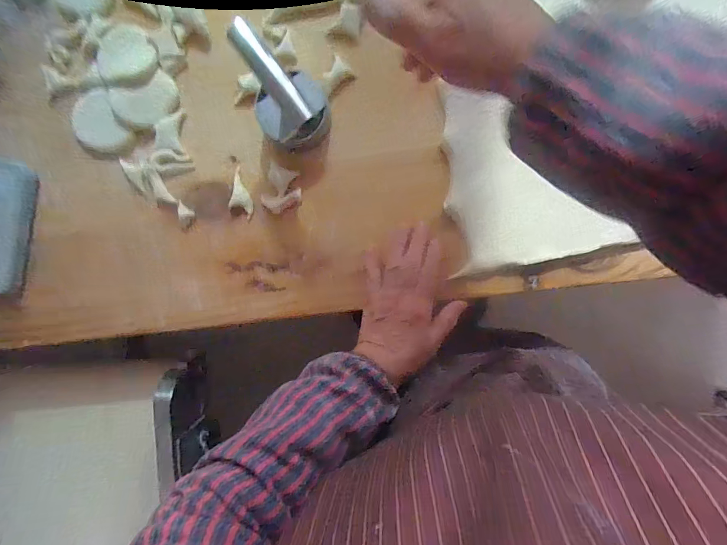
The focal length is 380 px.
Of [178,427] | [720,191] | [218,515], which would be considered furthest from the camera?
[178,427]

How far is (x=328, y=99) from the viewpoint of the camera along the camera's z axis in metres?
0.429

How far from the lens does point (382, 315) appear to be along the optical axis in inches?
16.37

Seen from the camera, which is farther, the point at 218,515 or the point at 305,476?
the point at 305,476

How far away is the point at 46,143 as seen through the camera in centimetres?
49.4

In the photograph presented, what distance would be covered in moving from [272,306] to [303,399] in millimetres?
144

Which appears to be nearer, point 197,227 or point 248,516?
point 248,516

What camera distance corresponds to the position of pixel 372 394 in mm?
356

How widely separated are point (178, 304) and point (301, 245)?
0.167 metres

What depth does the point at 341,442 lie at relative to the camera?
326 mm

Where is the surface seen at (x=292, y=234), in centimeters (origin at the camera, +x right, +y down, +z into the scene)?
(-8.5, -4.6, 45.4)

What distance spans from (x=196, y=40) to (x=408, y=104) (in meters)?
0.260

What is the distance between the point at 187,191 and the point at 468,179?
331mm

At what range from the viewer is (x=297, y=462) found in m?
0.310

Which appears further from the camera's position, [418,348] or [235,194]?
[235,194]

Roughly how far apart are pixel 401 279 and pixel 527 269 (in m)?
0.146

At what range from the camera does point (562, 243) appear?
415 millimetres

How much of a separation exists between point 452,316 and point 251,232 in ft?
0.834

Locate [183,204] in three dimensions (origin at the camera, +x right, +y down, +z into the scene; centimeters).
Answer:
(-21.8, -8.2, 45.9)

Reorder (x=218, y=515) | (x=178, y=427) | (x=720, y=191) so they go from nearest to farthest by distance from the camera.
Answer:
1. (x=720, y=191)
2. (x=218, y=515)
3. (x=178, y=427)

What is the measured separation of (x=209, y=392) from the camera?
62.9cm

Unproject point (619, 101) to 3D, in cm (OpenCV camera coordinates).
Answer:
(12.7, -8.5, 18.8)

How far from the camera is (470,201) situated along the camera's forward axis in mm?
428
